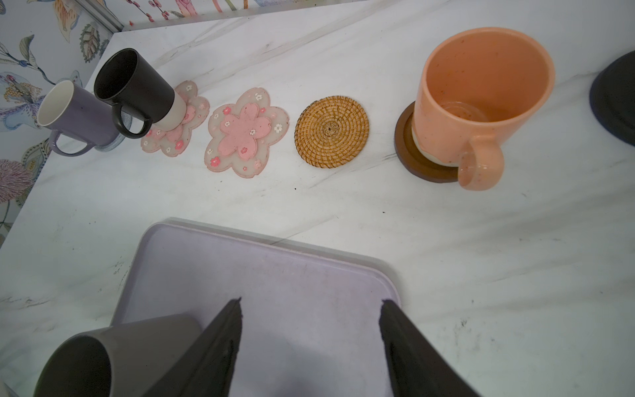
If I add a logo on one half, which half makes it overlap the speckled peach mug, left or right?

Right.

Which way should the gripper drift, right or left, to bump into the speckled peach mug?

Right.

